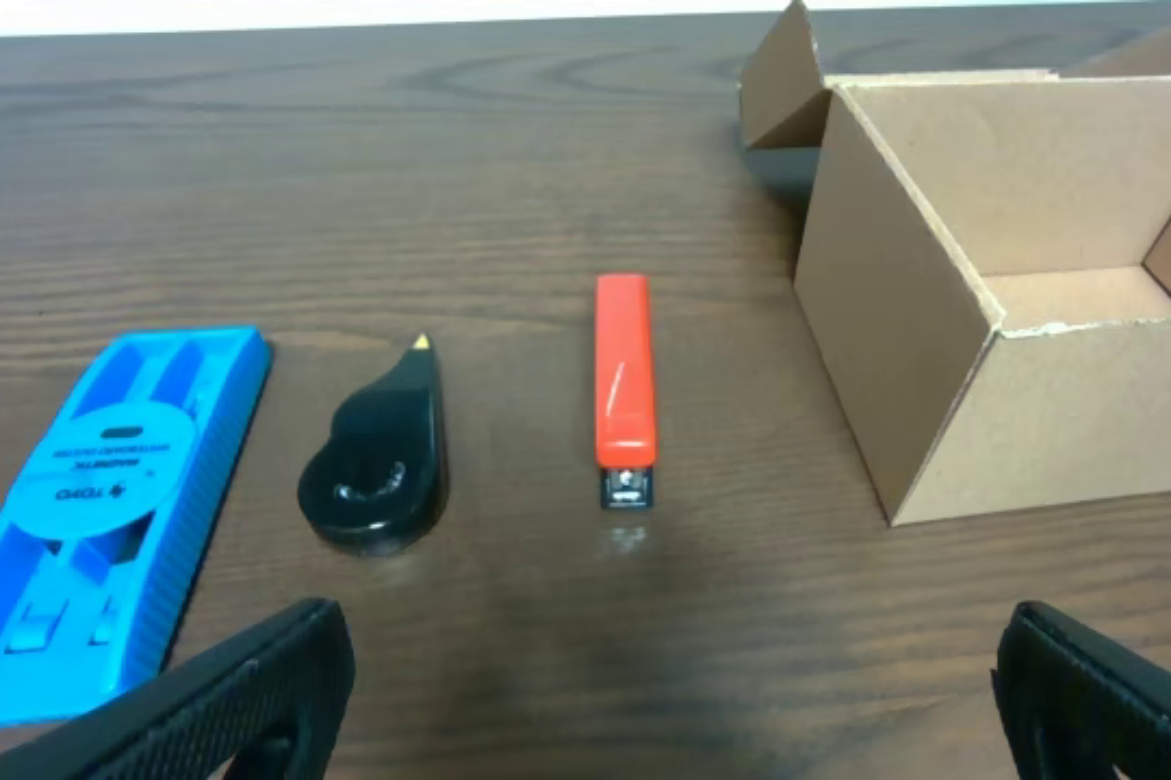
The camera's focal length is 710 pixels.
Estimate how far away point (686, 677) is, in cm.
21.4
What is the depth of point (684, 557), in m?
0.24
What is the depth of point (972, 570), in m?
0.24
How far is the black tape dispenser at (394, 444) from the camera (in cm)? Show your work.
Actual size ~ 3.9 cm
Edge pixels: (326, 444), (443, 444)
Size in pixels = 443 - 326 = 117 px
Depth = focal length * actual size / size in pixels = 710 * 3.9 / 117 = 23.7 cm
